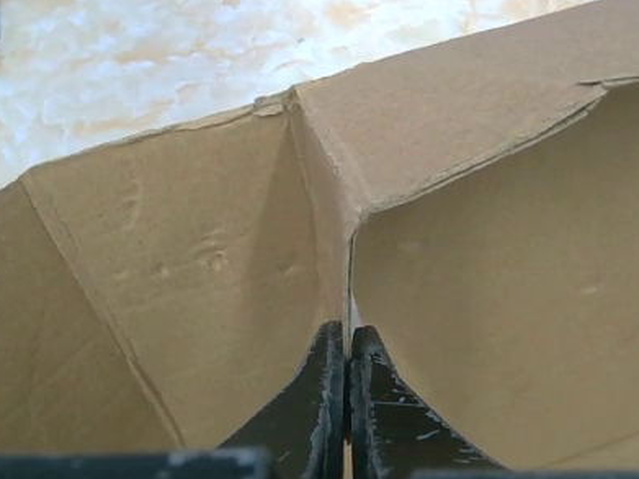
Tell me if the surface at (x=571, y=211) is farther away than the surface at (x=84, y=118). No.
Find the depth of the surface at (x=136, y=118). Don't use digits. Thirty-six centimetres.
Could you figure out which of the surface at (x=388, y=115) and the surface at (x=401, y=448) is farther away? The surface at (x=388, y=115).
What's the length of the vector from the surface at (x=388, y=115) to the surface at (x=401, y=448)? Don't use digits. Nine centimetres.
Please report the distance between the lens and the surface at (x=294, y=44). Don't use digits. Thirty-eight centimetres.
